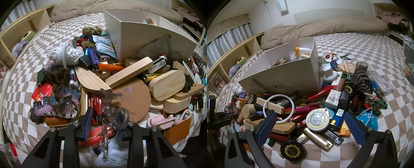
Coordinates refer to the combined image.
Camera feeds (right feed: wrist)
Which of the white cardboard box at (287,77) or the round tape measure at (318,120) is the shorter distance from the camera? the round tape measure
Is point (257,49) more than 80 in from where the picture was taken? no
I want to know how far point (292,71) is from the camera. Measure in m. 0.181 m
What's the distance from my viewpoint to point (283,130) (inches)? 5.0 in
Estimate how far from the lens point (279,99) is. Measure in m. 0.235 m
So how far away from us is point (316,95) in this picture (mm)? 202 mm
